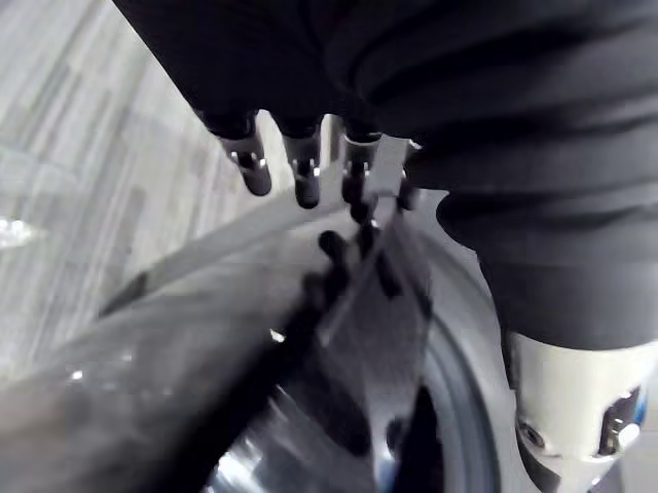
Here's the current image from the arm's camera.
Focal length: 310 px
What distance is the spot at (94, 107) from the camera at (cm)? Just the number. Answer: 64.3
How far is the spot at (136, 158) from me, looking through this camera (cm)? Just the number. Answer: 68.2
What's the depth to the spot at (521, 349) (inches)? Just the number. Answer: 3.2
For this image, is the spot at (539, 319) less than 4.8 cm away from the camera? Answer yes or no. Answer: No
